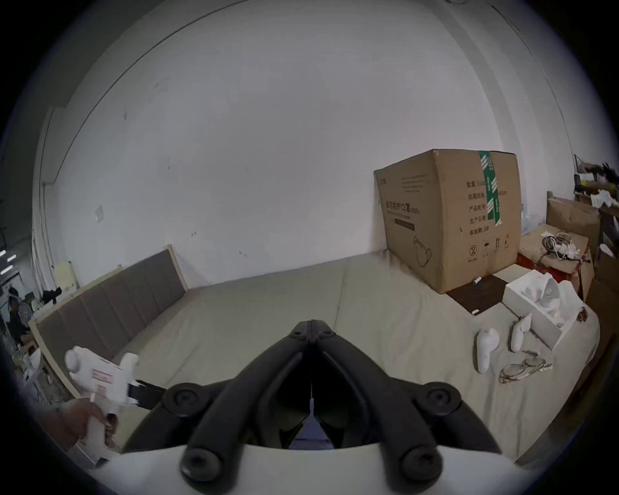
In camera coordinates, the spot at (400, 239) has a depth of 87.0 centimetres.
In camera coordinates, the spot at (261, 132) has a depth of 94.9 centimetres.
Straight-line distance, the spot at (400, 239) to the spot at (192, 251): 134.7 centimetres.
Comparing the spot at (421, 180) and the spot at (301, 227), the smaller distance from the camera belongs to the spot at (421, 180).
The spot at (442, 132) is at a depth of 89.3 centimetres.
The 3D distance between the spot at (442, 132) and the spot at (285, 205) comes to 122.6 centimetres.
